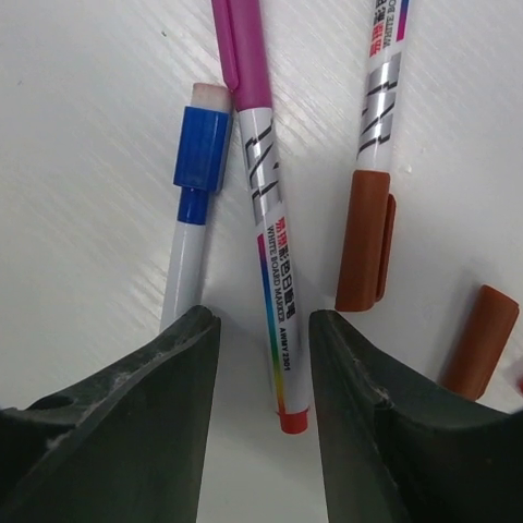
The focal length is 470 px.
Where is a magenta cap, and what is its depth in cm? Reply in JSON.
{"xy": [234, 29], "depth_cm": 13.0}
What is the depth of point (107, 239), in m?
0.15
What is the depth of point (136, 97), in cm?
14.2
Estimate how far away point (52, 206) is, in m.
0.15
